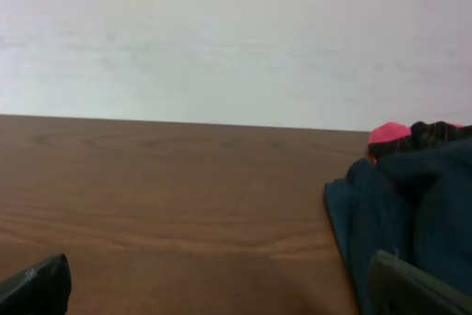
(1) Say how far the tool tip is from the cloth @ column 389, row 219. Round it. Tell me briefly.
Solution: Measured at the fingertips, my distance to the cloth @ column 389, row 219 is 0.31m.
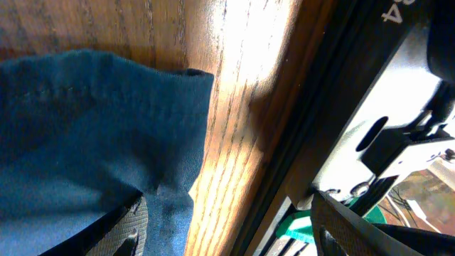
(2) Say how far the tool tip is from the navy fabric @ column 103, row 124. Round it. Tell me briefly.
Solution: Measured at the fingertips, my distance to the navy fabric @ column 103, row 124 is 0.06m.
